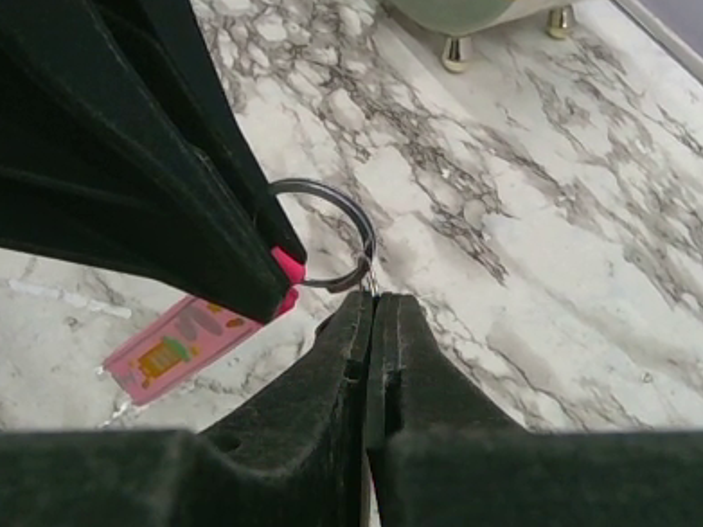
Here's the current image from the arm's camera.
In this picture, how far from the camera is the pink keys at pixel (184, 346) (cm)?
20.2 centimetres.

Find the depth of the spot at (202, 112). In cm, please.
14.4 centimetres.

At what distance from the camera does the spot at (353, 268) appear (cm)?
41.8 centimetres.

